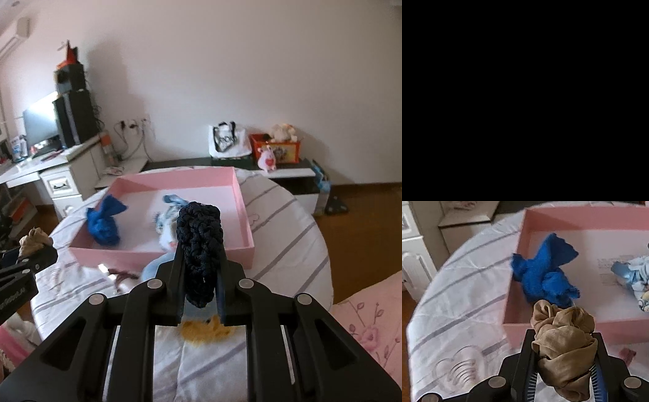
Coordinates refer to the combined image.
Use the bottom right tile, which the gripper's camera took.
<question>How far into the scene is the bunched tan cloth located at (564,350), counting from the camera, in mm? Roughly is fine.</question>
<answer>102mm.</answer>
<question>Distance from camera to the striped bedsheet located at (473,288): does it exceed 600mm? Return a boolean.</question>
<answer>false</answer>
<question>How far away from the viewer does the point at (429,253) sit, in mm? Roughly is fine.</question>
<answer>I'd estimate 1153mm.</answer>
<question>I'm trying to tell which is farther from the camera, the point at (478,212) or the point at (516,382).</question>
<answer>the point at (478,212)</answer>
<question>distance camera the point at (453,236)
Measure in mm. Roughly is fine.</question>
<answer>It's about 1258mm away.</answer>
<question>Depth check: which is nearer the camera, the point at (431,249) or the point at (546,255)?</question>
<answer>The point at (546,255) is in front.</answer>
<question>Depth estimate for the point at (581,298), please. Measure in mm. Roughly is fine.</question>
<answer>297mm, roughly.</answer>
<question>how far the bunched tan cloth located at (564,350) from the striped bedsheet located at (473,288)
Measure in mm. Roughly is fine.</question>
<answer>~260mm</answer>
